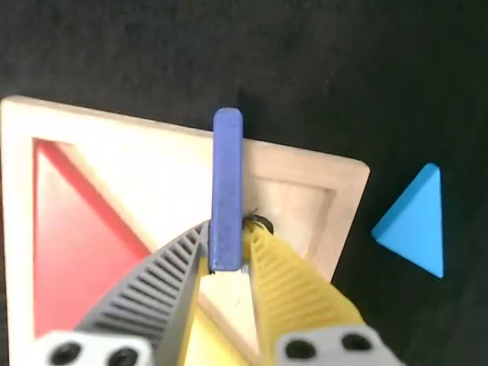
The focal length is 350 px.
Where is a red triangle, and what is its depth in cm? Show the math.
Location: (68, 243)
Edge pixels: (33, 238), (139, 238)
Apparent size = 139 − 33 = 106 px
True size ≈ 3.5 cm
Depth = focal length × true size ÷ apparent size = 350 × 3.5 ÷ 106 = 11.6 cm
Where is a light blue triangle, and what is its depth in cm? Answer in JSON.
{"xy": [416, 220], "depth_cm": 12.3}
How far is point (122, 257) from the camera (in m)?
0.123
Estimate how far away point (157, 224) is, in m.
0.120
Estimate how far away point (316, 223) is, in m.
0.124
